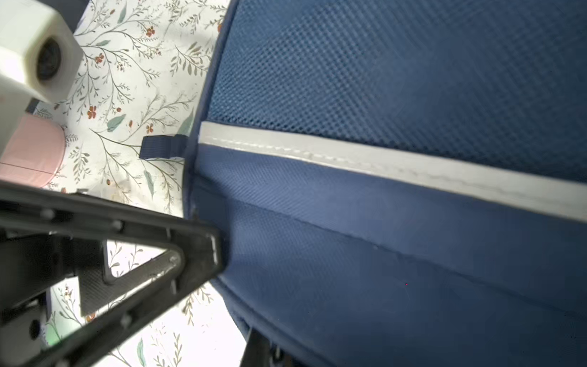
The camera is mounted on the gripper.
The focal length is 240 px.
Query: If I'm looking through this camera, how far away is the surface at (147, 36), in mm? Roughly is fine.
Result: 301 millimeters
Query: How much distance separates the camera from the surface at (228, 366), in mm? Roughly is fine.
Result: 199 millimeters
Query: Tell me the distance from the viewpoint to the surface at (68, 120). Measure in mm. Roughly is fine.
Result: 315 millimeters
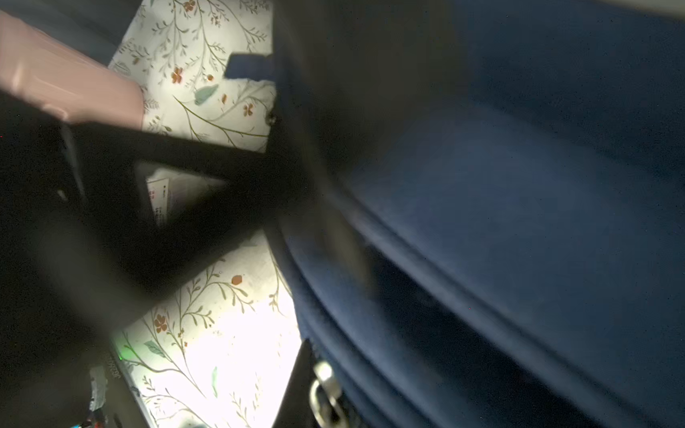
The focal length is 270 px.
Query: If I'm looking through this camera, how far away is the surface at (230, 112), in mm? Roughly is fine.
Result: 244 millimeters
Query: How much distance separates the camera from the surface at (191, 14), in mm? Roughly is fine.
Result: 274 millimeters
Query: Tell me the distance from the viewpoint to the surface at (245, 280). Measure in mm. Roughly is fine.
Result: 223 millimeters
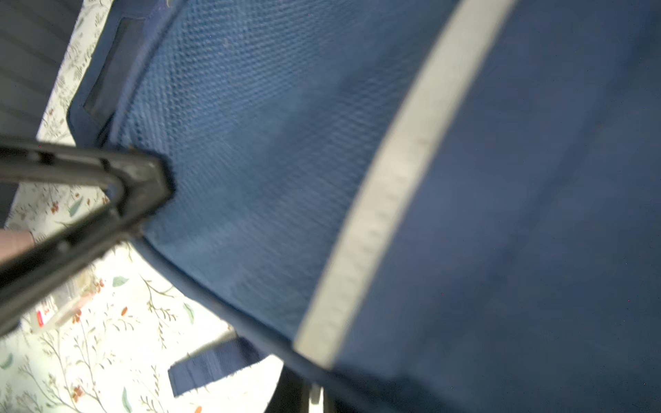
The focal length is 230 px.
Query: If I'm looking through this camera, how far away is the surface at (234, 364), in mm? Roughly is fine.
Result: 199 millimeters
Query: How much distance separates the camera from the surface at (196, 347), in mm? Roughly is fine.
Result: 216 millimeters
Query: Tell me the distance from the viewpoint to the surface at (124, 398). Measure in mm. Roughly is fine.
Result: 231 millimeters
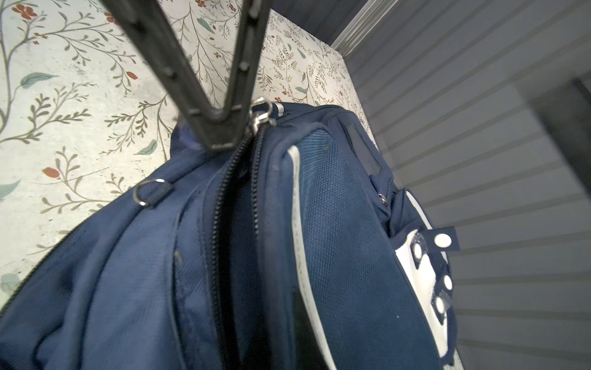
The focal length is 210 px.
Query: If I'm looking through this camera, how far away is the surface at (279, 13), in mm? Roughly is fine.
Result: 587 millimeters
Query: How much distance separates the camera from the surface at (47, 215), in mm? Roughly is fine.
Result: 165 millimeters
Query: Tell me the distance from the viewpoint to the surface at (366, 16). Measure in mm. Roughly is fine.
Result: 647 millimeters
